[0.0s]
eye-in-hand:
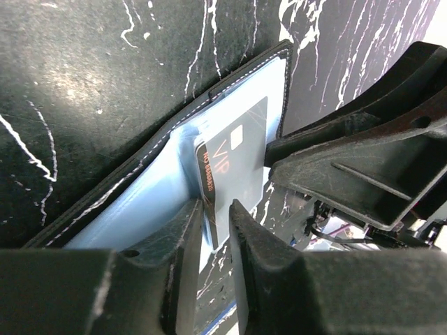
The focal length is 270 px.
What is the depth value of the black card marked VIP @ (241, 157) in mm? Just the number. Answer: 147
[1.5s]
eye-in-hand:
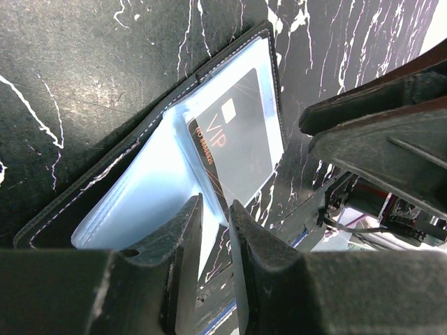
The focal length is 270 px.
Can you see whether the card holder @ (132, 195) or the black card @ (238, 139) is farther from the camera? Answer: black card
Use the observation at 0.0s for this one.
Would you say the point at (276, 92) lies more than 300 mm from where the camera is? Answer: no
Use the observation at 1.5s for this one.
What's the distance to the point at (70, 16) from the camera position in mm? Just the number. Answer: 86
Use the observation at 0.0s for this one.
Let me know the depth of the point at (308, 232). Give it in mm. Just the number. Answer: 416
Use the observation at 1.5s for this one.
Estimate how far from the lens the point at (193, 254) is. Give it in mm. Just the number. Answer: 108
